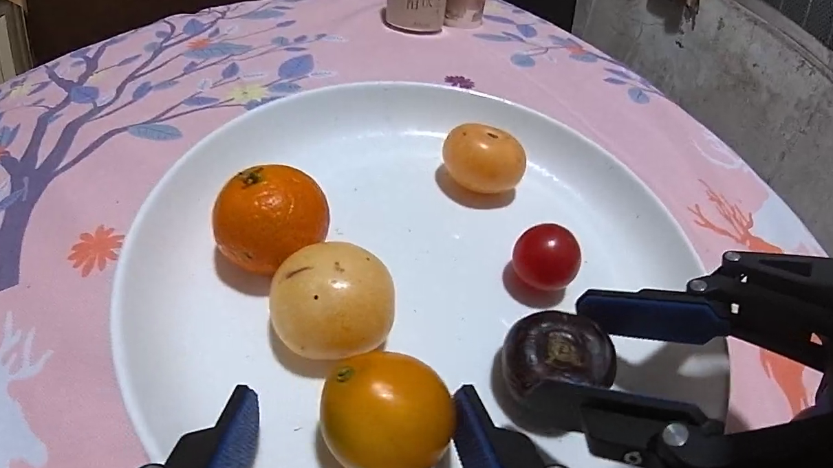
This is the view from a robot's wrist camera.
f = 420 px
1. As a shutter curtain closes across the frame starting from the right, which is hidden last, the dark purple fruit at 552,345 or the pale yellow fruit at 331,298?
The pale yellow fruit.
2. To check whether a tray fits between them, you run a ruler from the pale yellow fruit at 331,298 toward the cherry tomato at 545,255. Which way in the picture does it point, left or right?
Right.
